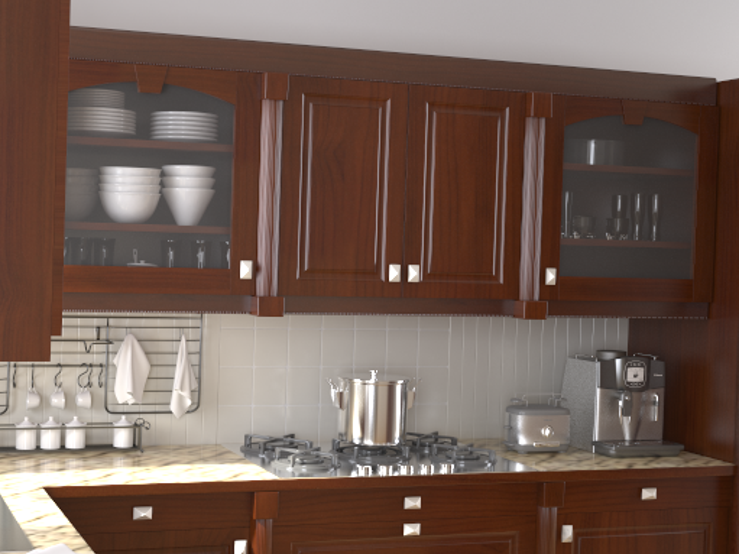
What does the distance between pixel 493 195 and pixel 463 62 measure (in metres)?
0.41

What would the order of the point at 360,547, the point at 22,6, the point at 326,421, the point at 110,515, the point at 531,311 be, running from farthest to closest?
the point at 326,421
the point at 531,311
the point at 360,547
the point at 110,515
the point at 22,6

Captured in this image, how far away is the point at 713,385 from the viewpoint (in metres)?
4.23

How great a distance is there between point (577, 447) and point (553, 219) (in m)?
0.81

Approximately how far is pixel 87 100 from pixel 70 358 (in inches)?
34.5

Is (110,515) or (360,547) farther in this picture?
(360,547)

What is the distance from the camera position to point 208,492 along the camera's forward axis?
342 cm

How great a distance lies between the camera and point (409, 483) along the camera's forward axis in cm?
366

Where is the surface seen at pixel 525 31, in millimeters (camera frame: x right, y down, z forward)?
(533, -846, 4463)

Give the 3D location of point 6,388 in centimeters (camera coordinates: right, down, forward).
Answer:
(-110, 34, 380)

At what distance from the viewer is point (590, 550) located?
13.0 ft

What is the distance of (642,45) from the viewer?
4.65 metres

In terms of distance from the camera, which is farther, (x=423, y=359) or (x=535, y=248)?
(x=423, y=359)

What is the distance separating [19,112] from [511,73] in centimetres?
218

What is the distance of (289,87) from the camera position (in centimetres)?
364

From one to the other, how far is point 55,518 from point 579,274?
6.17 ft

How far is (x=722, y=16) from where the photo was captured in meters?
4.78

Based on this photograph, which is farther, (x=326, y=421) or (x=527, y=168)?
(x=326, y=421)

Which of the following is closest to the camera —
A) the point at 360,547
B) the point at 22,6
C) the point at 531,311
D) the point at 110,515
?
the point at 22,6

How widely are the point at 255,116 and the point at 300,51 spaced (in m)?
0.24

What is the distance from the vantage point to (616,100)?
4.07 m

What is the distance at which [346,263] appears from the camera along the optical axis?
12.2 feet

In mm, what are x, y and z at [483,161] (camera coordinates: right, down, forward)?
(341, -348, 3896)
